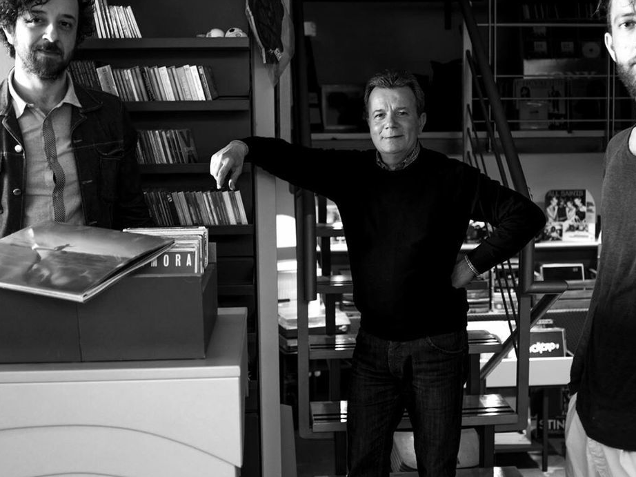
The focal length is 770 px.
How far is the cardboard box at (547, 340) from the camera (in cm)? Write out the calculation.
Edges: (529, 341), (565, 341)
Actual size ≈ 21.7 cm
Size in pixels = 565 − 529 = 36 px
Distance = focal length × actual size ÷ size in pixels = 770 × 21.7 ÷ 36 = 464.1 cm
